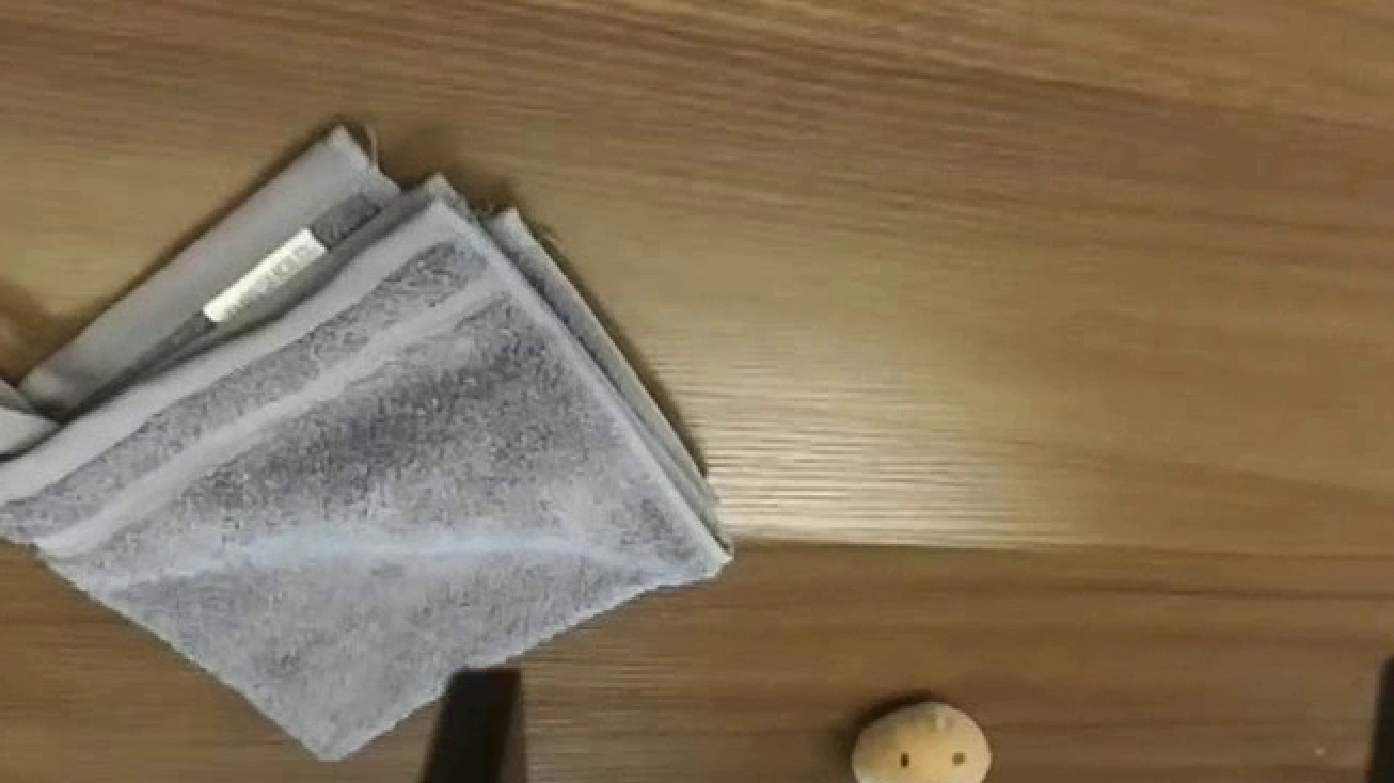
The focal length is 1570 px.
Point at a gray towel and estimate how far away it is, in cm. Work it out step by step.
Position in the image: (355, 476)
Opposite edges: (126, 614), (589, 311)
Size in pixels = √((589 − 126)² + (614 − 311)²) = 553 px
Actual size ≈ 17.4 cm
Depth = focal length × actual size ÷ size in pixels = 1570 × 17.4 ÷ 553 = 49.4 cm
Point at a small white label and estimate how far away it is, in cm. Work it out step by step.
Position in the image: (297, 252)
Opposite edges: (209, 319), (317, 238)
Size in pixels = √((317 − 209)² + (319 − 238)²) = 135 px
Actual size ≈ 3.8 cm
Depth = focal length × actual size ÷ size in pixels = 1570 × 3.8 ÷ 135 = 44.2 cm
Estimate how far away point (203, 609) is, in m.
0.489
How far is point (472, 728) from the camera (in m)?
0.140
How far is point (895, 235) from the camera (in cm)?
45.8
